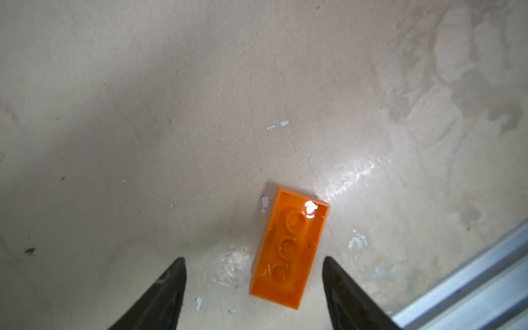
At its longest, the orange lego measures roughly 6 cm.
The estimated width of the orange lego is 3 cm.
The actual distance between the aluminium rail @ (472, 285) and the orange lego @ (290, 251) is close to 13 cm.
